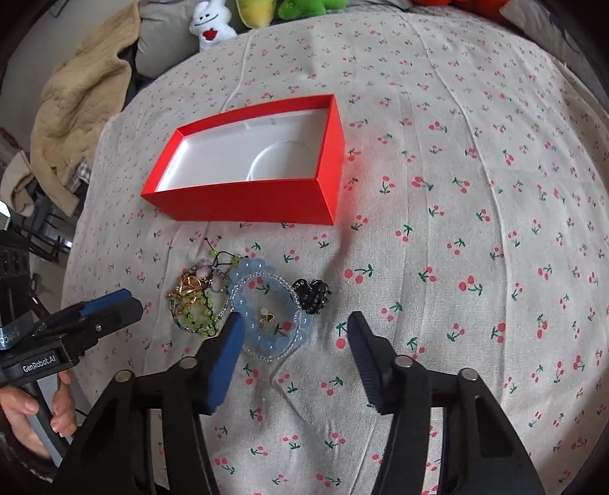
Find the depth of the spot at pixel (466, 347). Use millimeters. Roughly 112 millimeters.
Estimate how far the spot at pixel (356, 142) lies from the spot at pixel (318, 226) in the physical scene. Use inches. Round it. approx 4 inches
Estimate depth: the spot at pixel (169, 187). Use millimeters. Estimated at 202 millimeters.
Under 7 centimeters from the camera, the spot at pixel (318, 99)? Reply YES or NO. NO.
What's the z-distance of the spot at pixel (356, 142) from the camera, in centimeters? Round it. The spot at pixel (356, 142) sits about 19 centimeters away.
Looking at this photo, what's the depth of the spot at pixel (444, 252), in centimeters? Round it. It's about 14 centimeters away.
